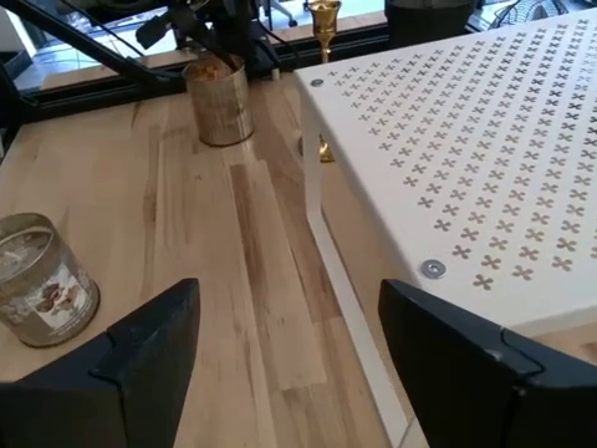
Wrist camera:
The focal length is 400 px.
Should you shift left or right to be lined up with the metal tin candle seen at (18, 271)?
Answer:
left
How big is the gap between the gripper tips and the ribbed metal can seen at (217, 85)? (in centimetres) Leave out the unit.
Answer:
40.3
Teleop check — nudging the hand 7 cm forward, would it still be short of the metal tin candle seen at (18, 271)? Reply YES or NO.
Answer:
YES
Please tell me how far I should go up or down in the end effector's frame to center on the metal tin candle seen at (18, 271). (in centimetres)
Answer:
7.8 down
